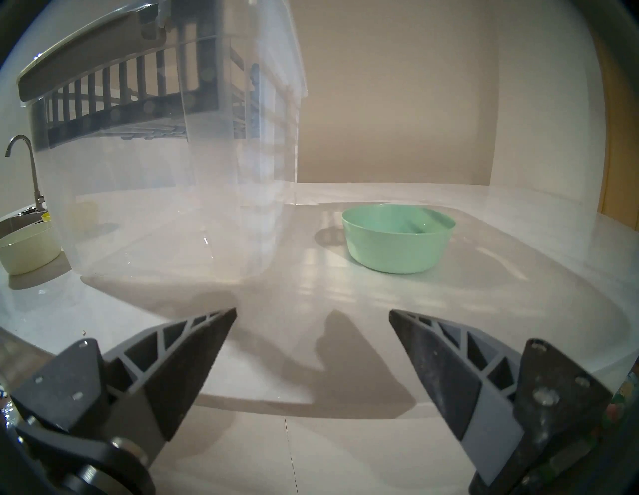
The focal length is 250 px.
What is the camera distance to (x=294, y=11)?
888mm

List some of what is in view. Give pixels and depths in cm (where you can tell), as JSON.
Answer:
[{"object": "green bowl", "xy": [397, 237], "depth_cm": 20.5}, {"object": "grey drying rack", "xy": [104, 86]}]

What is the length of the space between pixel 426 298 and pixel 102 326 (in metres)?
0.257

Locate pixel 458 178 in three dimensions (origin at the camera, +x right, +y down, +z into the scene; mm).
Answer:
(699, -324, 1129)

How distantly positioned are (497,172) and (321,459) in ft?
4.527

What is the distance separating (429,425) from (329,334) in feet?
0.253

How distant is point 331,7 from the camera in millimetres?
875

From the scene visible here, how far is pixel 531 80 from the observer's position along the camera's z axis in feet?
2.489

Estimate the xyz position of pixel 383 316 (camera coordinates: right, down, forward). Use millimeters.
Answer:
(49, 53, 175)

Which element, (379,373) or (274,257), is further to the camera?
(274,257)

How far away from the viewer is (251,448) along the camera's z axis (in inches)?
3.69

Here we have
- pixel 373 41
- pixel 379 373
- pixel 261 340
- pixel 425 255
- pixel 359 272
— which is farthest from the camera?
pixel 373 41

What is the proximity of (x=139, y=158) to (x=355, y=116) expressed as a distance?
3.480 ft

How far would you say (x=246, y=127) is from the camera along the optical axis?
6.71 inches

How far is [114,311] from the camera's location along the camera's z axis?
0.580 feet

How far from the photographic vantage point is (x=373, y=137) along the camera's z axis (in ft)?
3.542

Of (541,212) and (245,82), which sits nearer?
(245,82)

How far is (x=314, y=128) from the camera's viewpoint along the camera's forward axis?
1.077 metres
